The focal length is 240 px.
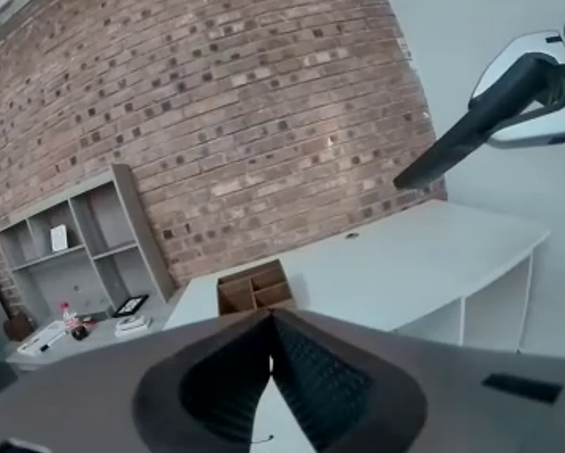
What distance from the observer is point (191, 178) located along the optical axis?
3.086 feet

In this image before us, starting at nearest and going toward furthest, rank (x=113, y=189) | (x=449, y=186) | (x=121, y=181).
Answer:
1. (x=121, y=181)
2. (x=113, y=189)
3. (x=449, y=186)

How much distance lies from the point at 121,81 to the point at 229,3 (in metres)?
0.589

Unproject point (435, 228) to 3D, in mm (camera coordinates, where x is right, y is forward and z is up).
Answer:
(562, 813, -18)

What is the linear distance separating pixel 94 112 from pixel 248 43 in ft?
2.481

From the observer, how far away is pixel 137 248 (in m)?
0.989

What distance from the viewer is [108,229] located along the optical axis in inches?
37.50

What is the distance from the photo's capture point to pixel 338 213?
1040 mm

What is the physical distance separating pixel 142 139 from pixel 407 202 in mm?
1224

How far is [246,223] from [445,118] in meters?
0.997

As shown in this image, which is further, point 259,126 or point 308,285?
point 259,126

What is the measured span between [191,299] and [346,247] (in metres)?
0.625

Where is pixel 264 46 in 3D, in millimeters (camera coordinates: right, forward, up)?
(-68, 822, 738)

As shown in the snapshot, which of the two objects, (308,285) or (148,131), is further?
(148,131)

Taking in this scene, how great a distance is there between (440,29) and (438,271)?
35.53 inches

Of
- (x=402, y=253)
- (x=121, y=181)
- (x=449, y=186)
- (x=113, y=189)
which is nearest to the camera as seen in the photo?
(x=402, y=253)

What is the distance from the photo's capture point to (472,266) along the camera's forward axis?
0.550 m

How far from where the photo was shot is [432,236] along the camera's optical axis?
2.529ft

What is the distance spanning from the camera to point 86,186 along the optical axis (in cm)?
79.0

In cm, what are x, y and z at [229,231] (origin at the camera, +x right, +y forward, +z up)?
(-22.7, 101.5, -2.3)

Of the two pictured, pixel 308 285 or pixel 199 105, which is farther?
pixel 199 105

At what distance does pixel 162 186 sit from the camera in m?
0.937

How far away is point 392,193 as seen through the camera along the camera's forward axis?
1.042m
